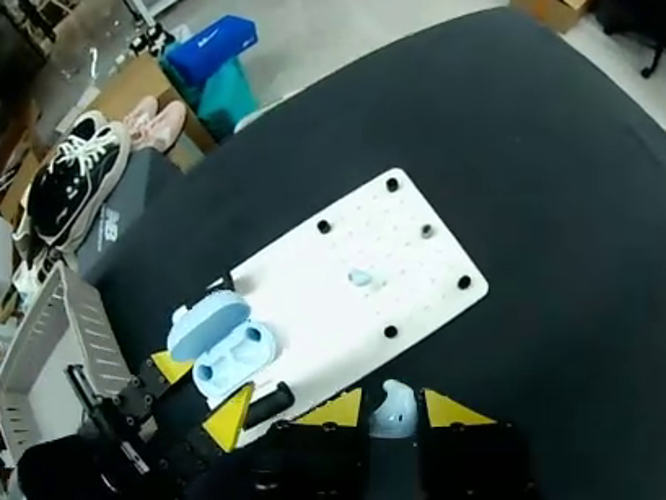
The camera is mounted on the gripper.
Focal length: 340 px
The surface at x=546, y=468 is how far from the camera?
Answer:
roughly 232 mm
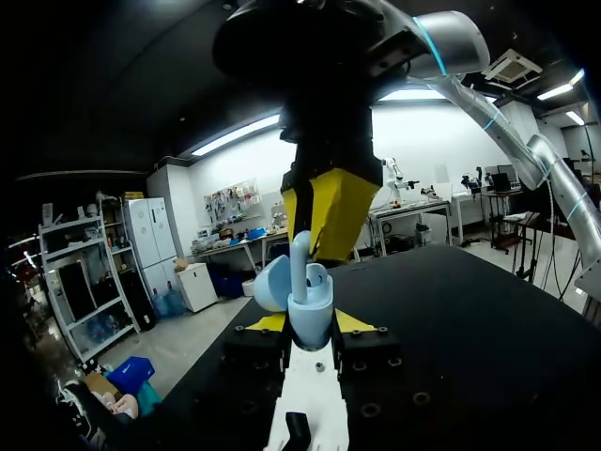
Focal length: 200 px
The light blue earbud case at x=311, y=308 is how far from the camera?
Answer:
roughly 87 mm
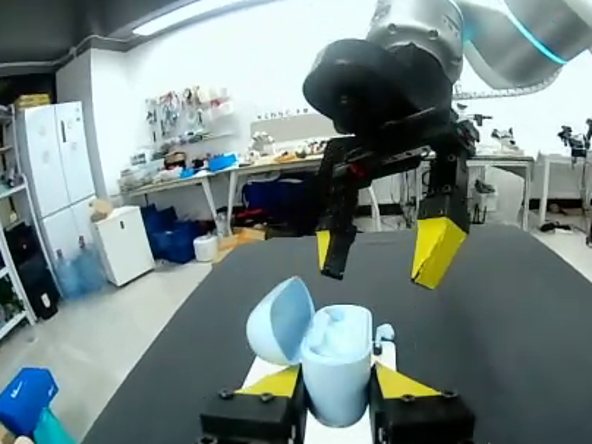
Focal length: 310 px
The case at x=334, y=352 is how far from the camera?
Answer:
roughly 97 mm
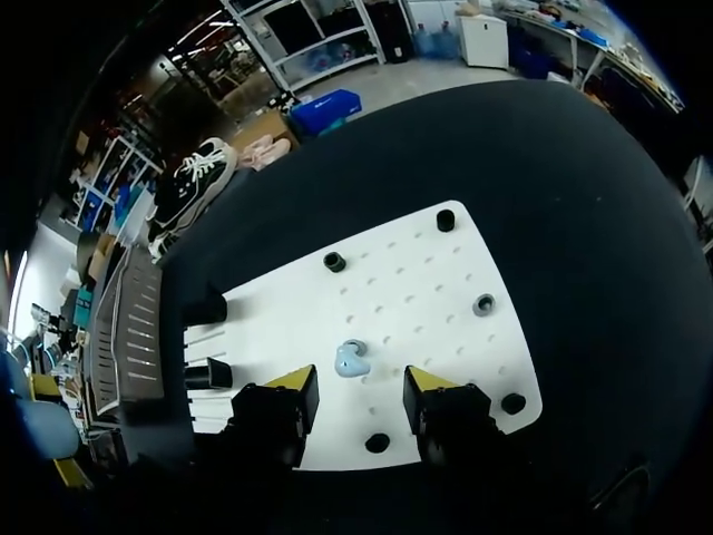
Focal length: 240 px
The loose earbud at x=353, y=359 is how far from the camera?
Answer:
roughly 108 mm
